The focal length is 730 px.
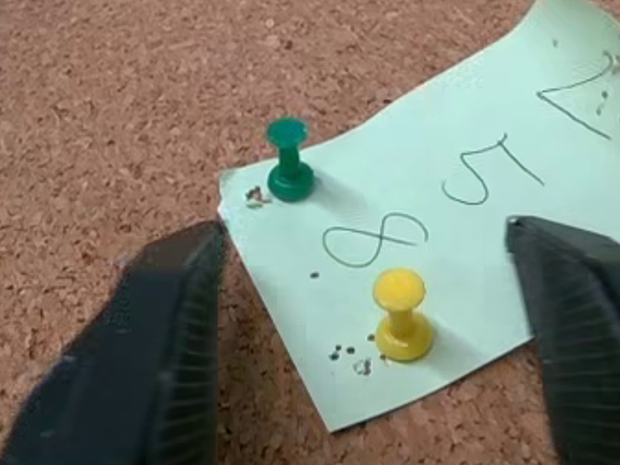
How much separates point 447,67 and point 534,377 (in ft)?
0.223

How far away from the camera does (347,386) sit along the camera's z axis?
0.099 metres

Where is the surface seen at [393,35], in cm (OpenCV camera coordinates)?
(1.8, -4.1, 15.0)

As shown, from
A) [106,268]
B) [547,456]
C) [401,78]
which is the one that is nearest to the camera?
[547,456]

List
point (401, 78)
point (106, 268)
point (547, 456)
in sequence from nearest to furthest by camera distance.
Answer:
1. point (547, 456)
2. point (106, 268)
3. point (401, 78)

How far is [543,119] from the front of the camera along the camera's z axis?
12.4 cm

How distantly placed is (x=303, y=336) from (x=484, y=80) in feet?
0.200

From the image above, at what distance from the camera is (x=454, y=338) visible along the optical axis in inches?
4.05

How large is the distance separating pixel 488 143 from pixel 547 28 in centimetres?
2.5

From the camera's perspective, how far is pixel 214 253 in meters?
0.101

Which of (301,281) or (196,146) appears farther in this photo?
(196,146)

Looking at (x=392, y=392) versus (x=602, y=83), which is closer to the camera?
(x=392, y=392)

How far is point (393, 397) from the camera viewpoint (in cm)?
9.8

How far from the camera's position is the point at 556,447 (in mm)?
95

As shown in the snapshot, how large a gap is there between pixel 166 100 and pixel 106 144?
15mm

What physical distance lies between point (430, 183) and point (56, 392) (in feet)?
0.234

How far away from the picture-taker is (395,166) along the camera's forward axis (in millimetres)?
125

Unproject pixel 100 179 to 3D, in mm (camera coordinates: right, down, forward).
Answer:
(-37, -9, 126)

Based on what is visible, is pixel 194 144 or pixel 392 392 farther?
pixel 194 144

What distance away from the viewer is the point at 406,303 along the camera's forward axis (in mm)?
93

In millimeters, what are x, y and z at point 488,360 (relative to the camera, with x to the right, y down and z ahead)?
(24, 17, 100)

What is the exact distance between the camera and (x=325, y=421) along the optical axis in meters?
0.095

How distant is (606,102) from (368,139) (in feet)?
0.132
